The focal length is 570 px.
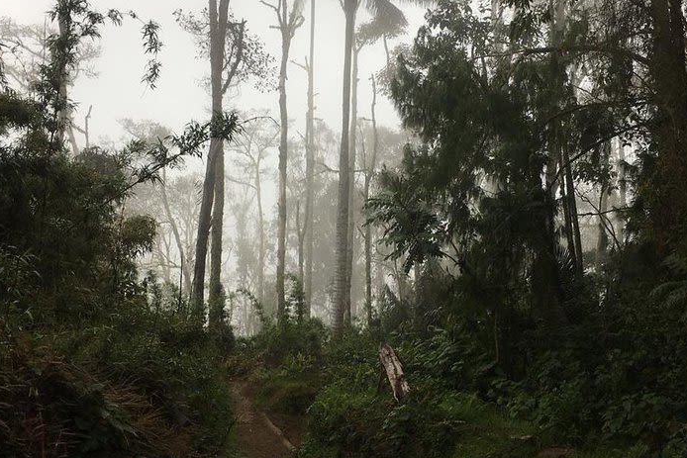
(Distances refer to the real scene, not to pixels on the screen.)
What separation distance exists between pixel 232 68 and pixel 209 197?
4481 millimetres

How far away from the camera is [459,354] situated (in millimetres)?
8542

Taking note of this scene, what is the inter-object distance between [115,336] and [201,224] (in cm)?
820

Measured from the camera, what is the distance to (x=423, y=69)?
11.1 meters

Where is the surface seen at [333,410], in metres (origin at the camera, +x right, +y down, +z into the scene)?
(-0.15, 2.69, 8.51)

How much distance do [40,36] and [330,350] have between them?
2380 cm

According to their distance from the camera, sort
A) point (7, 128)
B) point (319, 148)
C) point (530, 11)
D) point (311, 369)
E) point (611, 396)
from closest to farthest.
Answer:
point (611, 396), point (530, 11), point (7, 128), point (311, 369), point (319, 148)

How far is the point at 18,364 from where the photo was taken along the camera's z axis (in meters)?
4.36

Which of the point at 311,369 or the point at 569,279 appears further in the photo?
the point at 311,369

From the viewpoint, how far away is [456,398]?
24.5ft

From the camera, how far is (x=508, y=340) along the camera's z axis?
795 centimetres

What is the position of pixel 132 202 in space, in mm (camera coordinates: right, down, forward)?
(-14562, -1842, 39465)

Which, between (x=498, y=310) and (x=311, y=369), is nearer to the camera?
(x=498, y=310)

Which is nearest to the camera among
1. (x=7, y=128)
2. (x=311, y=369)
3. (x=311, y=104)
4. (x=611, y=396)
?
(x=611, y=396)

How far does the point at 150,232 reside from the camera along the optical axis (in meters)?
11.5

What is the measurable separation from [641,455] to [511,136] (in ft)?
16.6

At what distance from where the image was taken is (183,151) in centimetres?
880

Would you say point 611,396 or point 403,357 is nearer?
point 611,396

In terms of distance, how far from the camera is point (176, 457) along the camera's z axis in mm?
5106

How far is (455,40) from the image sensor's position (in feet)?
38.2

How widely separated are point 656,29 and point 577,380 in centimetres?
432

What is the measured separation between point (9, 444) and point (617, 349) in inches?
242

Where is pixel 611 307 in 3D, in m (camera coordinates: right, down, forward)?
(3.67, 1.07, 7.83)
